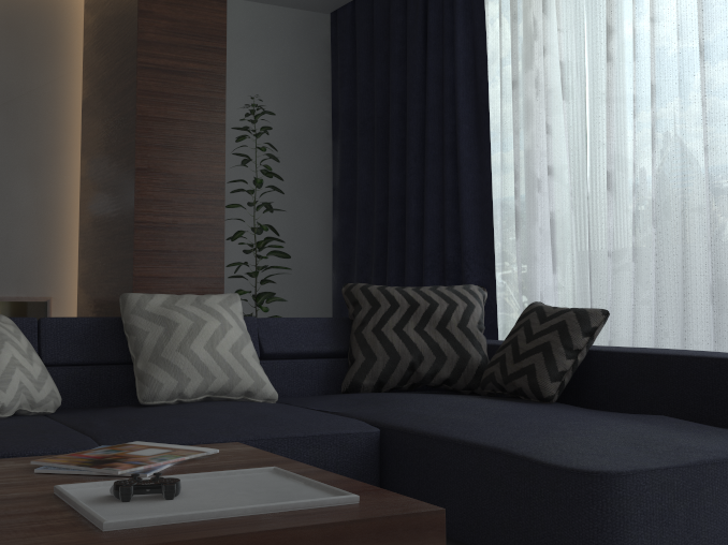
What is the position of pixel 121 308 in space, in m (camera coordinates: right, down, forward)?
(-0.85, 0.13, 3.30)

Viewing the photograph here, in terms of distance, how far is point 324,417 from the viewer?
2917 mm

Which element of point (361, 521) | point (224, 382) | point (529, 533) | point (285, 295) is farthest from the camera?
point (285, 295)

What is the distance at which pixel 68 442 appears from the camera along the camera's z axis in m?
2.42

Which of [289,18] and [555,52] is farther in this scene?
[289,18]

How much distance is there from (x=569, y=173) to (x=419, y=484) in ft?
6.83

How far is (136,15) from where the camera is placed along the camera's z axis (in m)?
4.40

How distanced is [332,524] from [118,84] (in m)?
3.71

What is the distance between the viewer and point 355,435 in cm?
275

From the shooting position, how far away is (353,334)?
12.3ft

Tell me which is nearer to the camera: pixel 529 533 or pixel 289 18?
pixel 529 533

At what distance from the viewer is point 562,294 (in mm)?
4342

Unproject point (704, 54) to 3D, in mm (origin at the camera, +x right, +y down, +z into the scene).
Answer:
(1297, -834, 3646)

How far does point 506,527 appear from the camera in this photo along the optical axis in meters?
2.37

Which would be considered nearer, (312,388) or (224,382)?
(224,382)

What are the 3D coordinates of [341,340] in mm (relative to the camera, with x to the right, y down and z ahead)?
(-89, 271, 3805)

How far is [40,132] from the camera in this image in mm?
5273

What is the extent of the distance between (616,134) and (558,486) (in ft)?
7.27

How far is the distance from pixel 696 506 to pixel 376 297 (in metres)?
1.75

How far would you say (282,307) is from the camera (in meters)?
5.89

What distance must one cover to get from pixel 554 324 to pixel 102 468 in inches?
78.2

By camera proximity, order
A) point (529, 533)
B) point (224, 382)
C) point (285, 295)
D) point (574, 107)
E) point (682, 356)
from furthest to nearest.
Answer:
point (285, 295)
point (574, 107)
point (224, 382)
point (682, 356)
point (529, 533)

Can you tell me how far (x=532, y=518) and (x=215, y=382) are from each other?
1.28 metres
